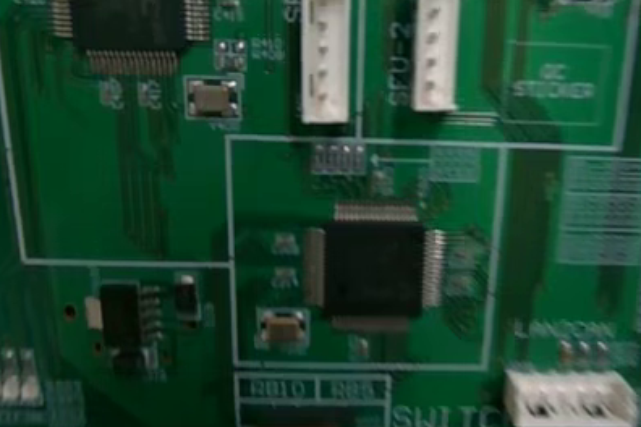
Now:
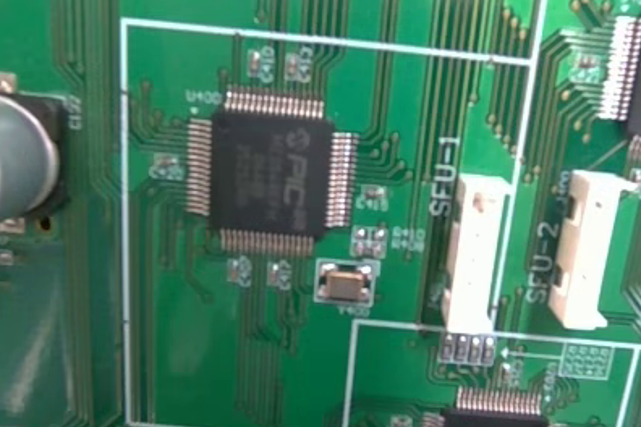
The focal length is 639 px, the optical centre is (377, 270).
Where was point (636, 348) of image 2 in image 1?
[502, 147]
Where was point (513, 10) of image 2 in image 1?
out of view
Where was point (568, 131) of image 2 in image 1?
out of view
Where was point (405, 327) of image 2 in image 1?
[276, 140]
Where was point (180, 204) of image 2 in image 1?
[46, 29]
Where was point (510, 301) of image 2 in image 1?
[374, 106]
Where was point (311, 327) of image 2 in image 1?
[186, 147]
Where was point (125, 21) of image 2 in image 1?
out of view
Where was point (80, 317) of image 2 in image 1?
out of view
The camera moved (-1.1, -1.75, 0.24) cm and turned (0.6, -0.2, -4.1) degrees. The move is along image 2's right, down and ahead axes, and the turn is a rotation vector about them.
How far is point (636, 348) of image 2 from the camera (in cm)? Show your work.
Same point in image 1: (502, 147)
Lens distortion: small
Corrected for the turn = (502, 147) rotated by (-0.6, 0.2, 4.1) degrees = (512, 163)
Shift in y = 163 − 348 = -185 px
Pixels from centre = 163 − 270 = -107 px
Depth = (focal length × move down − pixels from centre × move ahead) ÷ shift = (639 × (-1.75) − (-107) × 0.24) ÷ (-185) = (-1118.25 − (-25.68)) ÷ (-185) = -1092.57 ÷ (-185) = 5.9 cm
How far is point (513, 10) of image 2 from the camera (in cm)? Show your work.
Same point in image 1: out of view, so can't triangulate
Depth ≈ 5.0 cm
